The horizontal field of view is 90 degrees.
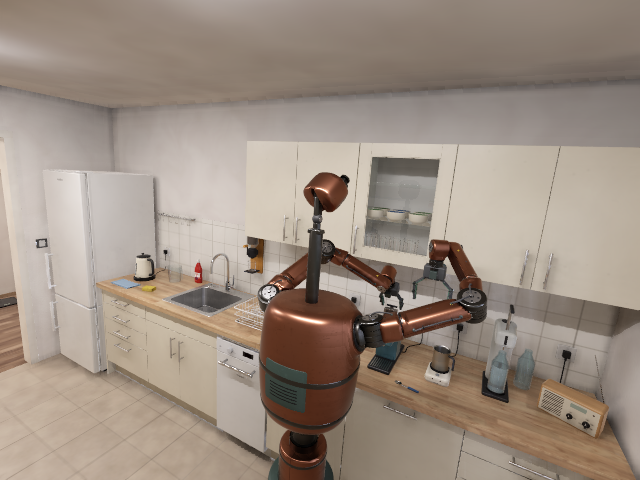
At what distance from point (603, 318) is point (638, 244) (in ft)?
1.809

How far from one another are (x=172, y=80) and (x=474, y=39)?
1797 millimetres

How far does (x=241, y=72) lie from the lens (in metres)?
1.811

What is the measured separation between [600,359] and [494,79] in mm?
1568

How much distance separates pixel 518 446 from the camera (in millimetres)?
1371

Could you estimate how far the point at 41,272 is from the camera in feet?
9.968

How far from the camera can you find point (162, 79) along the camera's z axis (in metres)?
2.079

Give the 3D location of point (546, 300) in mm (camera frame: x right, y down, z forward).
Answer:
(1252, 335, 1774)

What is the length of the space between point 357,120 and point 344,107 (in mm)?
133

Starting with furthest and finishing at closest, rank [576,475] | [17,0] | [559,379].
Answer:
[559,379] → [576,475] → [17,0]

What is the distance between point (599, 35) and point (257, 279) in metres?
2.451

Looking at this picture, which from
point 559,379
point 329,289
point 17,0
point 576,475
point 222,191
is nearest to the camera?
point 17,0

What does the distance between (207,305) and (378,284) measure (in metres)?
1.871

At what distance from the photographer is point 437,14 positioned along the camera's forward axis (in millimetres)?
1042

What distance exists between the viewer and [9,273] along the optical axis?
4481 millimetres

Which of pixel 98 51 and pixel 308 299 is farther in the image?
pixel 98 51

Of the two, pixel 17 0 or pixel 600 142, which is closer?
pixel 17 0

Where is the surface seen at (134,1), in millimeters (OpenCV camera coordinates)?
(-632, -813, 1094)

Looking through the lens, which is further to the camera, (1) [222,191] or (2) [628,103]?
(1) [222,191]

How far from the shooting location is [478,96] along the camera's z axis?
179.2 centimetres

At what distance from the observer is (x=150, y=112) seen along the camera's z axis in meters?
3.083

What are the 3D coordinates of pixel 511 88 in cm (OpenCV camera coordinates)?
(102.4, -81.0, 171.5)

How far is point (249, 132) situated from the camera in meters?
2.567
